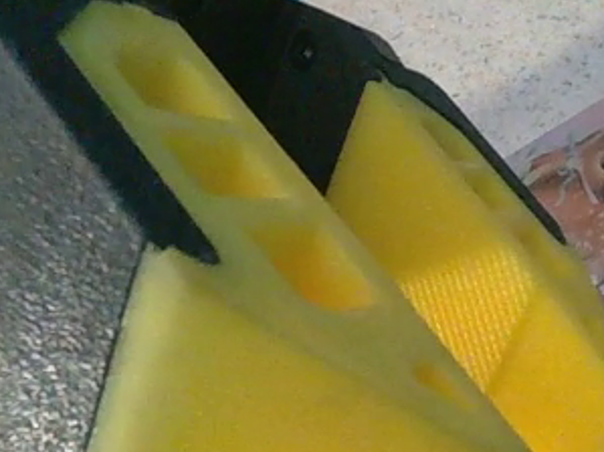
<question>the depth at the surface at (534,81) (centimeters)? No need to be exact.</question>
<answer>42 centimeters.</answer>
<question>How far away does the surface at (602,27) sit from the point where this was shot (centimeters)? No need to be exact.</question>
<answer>41 centimeters.</answer>
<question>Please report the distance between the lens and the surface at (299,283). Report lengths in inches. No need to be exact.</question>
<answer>3 inches.</answer>
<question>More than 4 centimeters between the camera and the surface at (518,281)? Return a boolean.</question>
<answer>True</answer>
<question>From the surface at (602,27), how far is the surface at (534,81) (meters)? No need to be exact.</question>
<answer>0.04 meters.</answer>
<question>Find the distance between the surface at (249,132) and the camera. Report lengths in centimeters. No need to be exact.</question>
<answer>8 centimeters.</answer>
